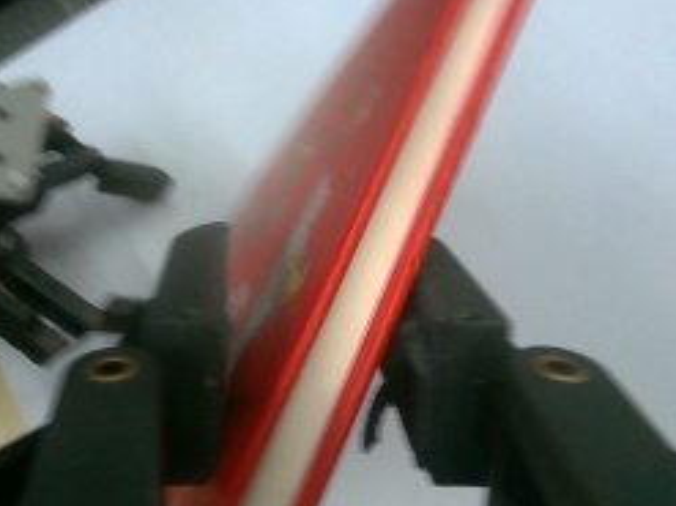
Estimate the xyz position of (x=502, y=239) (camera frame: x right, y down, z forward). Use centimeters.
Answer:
(8.2, -0.7, 31.8)

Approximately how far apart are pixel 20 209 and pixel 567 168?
10.97 inches

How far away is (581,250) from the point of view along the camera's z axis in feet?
1.032

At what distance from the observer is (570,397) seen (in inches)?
2.71

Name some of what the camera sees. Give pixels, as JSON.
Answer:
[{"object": "red book", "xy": [381, 108]}]

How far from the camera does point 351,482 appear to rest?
0.908ft

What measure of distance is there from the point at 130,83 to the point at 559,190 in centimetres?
26.8

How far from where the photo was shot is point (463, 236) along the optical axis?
0.320 meters

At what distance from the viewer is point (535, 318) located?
30.2 cm

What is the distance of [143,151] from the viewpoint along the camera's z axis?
1.165 ft

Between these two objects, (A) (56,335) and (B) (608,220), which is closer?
(A) (56,335)

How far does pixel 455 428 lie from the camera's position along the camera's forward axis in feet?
0.250

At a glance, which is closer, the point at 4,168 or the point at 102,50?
the point at 4,168

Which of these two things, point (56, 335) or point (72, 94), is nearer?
point (56, 335)

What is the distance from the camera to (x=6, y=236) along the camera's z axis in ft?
0.807

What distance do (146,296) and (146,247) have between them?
3.0 centimetres

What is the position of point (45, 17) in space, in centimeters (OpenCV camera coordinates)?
(-54.3, -44.0, 102.4)

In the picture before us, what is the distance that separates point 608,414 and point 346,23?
356 mm
